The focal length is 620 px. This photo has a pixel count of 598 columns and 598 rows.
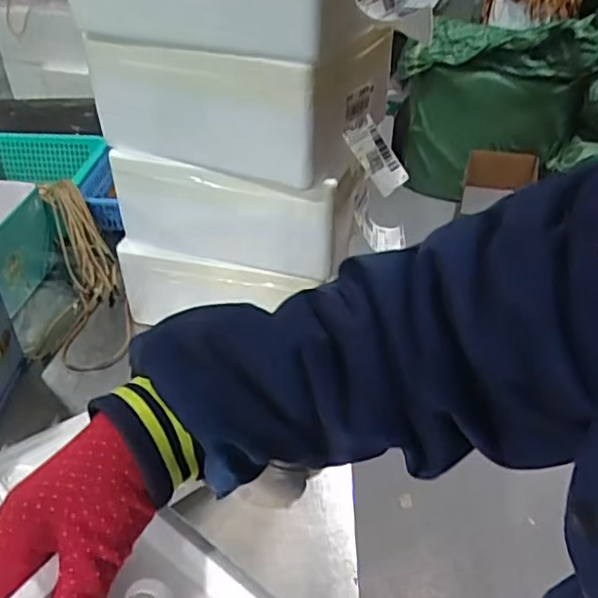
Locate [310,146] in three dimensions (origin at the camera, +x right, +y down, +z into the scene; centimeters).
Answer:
(1.1, -15.1, 61.8)

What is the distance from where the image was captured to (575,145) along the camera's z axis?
2047 mm

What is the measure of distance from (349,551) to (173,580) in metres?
0.33

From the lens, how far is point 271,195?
699 millimetres

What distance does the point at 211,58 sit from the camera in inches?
23.40

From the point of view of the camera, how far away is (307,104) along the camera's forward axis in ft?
1.92

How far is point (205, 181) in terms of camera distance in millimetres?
712

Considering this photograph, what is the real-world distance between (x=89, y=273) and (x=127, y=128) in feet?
1.09

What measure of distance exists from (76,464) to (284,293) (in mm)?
500

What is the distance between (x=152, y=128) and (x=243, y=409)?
0.47 meters

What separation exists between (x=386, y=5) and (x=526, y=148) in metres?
1.64

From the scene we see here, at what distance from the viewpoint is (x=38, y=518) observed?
0.952ft

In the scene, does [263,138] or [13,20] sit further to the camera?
[13,20]

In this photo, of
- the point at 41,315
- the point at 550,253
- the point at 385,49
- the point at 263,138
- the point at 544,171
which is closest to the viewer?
the point at 550,253

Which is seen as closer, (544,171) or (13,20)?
(13,20)

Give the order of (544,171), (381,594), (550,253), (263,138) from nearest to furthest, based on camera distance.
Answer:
(550,253), (263,138), (381,594), (544,171)

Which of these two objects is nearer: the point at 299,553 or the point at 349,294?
the point at 349,294

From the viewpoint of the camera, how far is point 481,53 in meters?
1.99

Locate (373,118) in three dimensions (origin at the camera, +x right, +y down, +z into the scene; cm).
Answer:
(8.7, -21.2, 73.3)

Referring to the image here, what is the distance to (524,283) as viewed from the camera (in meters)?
0.31

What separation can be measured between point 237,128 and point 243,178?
0.07 metres

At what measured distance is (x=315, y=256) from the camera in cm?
73.3

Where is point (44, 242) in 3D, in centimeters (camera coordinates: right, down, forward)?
(-41.9, -9.4, 99.4)
